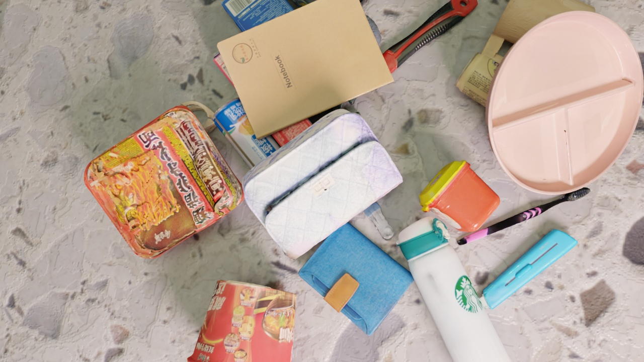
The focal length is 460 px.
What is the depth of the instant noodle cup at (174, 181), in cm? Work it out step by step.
Edge pixels: (110, 220), (218, 150)
Physical span across the line of sight ~ 18.6 cm
Span in pixels = sqrt((218 - 110)**2 + (220 - 150)**2) = 129 px
Depth = focal length * physical span / span in pixels = 460 * 18.6 / 129 = 66.3 cm
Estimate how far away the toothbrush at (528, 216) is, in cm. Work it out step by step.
Edge pixels: (458, 243), (589, 189)
Physical span across the line of sight ~ 19.4 cm
Span in pixels = sqrt((589 - 458)**2 + (243 - 189)**2) = 142 px
Depth = focal length * physical span / span in pixels = 460 * 19.4 / 142 = 62.8 cm
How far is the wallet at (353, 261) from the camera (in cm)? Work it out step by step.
Edge pixels: (319, 246), (393, 307)
Physical span across the line of sight ~ 13.4 cm
Span in pixels = sqrt((393 - 319)**2 + (307 - 246)**2) = 96 px
Depth = focal length * physical span / span in pixels = 460 * 13.4 / 96 = 64.2 cm
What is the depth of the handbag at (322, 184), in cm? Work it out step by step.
Edge pixels: (260, 223), (377, 138)
Physical span across the line of sight ~ 19.3 cm
Span in pixels = sqrt((377 - 260)**2 + (223 - 138)**2) = 145 px
Depth = focal length * physical span / span in pixels = 460 * 19.3 / 145 = 61.2 cm
